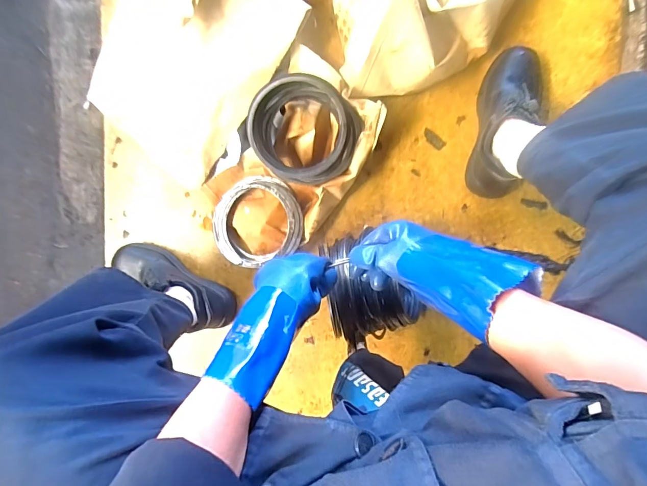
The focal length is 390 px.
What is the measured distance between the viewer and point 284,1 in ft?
2.250

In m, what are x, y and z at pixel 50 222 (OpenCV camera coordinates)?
(-0.581, -0.043, 0.824)

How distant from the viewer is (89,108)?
805 millimetres

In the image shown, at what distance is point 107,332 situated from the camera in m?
0.401

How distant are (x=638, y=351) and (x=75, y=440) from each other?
451 millimetres

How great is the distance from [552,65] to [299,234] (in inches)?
22.75

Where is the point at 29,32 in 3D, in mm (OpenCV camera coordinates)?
(-623, -446, 820)

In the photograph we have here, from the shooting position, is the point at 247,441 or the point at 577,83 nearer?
the point at 247,441

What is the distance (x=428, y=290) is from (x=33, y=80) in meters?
0.920

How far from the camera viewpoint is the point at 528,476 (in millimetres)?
164

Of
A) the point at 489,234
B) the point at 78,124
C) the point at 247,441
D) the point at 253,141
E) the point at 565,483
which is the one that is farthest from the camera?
the point at 78,124

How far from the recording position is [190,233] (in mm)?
814

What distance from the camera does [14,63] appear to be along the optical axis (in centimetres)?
82.6

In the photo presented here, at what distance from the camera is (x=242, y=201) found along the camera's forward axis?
0.777m

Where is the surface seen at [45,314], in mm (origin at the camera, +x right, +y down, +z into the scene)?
(-338, 87, 471)

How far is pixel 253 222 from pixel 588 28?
2.399 ft

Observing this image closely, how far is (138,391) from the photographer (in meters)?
0.386

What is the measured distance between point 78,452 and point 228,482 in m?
0.129

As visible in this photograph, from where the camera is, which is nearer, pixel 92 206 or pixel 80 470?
pixel 80 470

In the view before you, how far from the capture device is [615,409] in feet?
0.532

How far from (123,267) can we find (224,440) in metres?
0.521

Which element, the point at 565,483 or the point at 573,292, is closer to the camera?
the point at 565,483

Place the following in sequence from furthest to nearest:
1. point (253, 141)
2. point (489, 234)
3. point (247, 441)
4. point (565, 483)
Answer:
point (489, 234) > point (253, 141) > point (247, 441) > point (565, 483)
